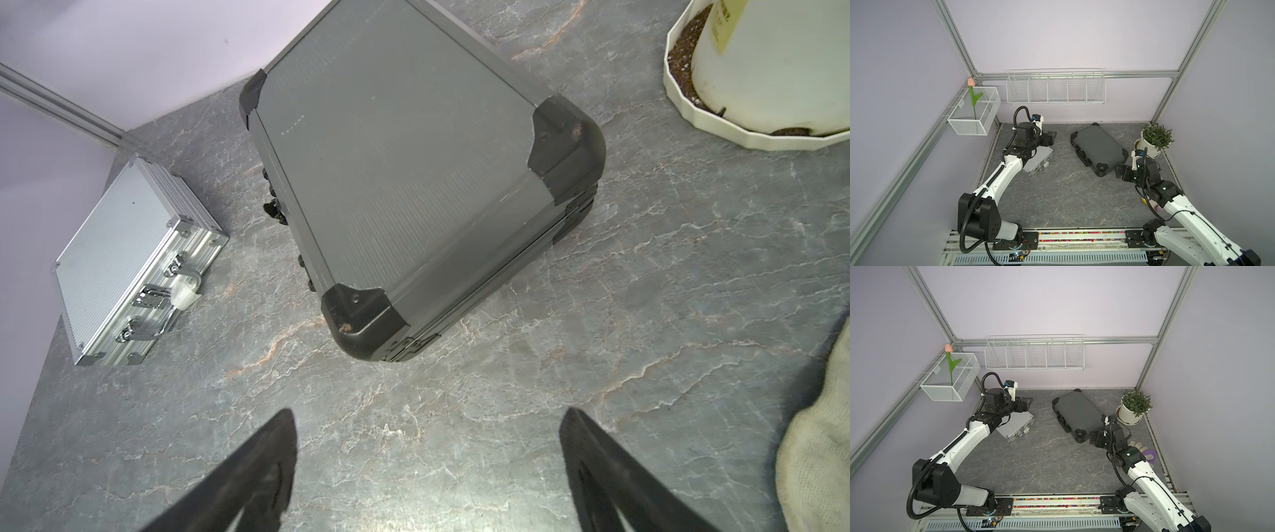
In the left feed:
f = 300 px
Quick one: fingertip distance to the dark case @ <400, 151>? 17.7 centimeters
